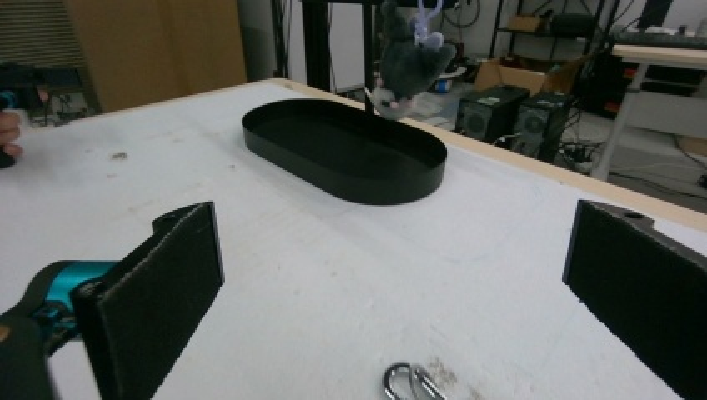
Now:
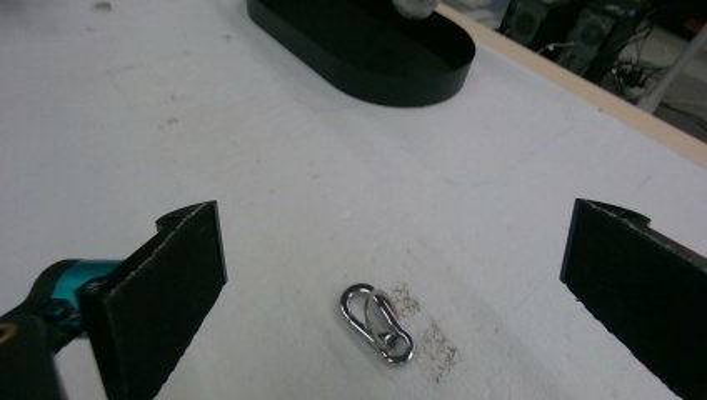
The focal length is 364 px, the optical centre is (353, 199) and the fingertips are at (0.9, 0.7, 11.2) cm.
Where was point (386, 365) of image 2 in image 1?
out of view
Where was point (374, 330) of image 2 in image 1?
out of view
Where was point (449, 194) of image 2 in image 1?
[455, 271]
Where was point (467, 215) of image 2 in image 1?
[476, 287]
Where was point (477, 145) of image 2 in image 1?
[468, 226]
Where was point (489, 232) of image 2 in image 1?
[499, 299]
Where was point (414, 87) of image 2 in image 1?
[402, 186]
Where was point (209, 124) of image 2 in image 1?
[229, 241]
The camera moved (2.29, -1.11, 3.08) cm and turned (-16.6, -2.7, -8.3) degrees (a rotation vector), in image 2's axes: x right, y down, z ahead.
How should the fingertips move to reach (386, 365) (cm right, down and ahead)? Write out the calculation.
In image 1: out of view, so can't triangulate
Depth ≈ 17.9 cm
Right of the camera = (x - centre x) · depth / focal length = (386 - 353) · 17.9 / 364 = 1.6 cm
Down from the camera = (y - centre y) · depth / focal length = (365 - 199) · 17.9 / 364 = 8.2 cm
Offset = (right, down, depth) - fingertips = (1.6, 8.2, 17.9) - (0.9, 0.7, 11.2) = (0.7, 7.5, 6.7) cm
Would the fingertips close on that exact spot? no
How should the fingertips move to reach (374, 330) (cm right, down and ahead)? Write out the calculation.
In image 1: out of view, so can't triangulate
Depth ≈ 18.8 cm
Right of the camera = (x - centre x) · depth / focal length = (374 - 353) · 18.8 / 364 = 1.1 cm
Down from the camera = (y - centre y) · depth / focal length = (330 - 199) · 18.8 / 364 = 6.8 cm
Offset = (right, down, depth) - fingertips = (1.1, 6.8, 18.8) - (0.9, 0.7, 11.2) = (0.2, 6.1, 7.6) cm
Would the fingertips close on that exact spot? no
